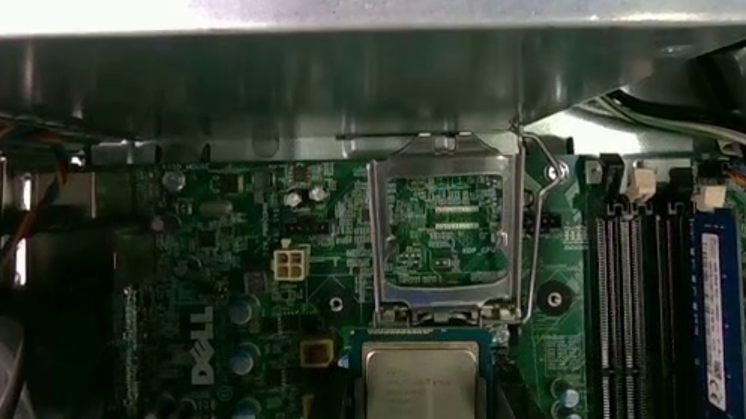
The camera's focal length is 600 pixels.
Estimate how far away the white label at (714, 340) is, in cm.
18.6
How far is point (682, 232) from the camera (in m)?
0.20
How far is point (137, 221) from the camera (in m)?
0.19
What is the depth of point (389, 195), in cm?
20.6
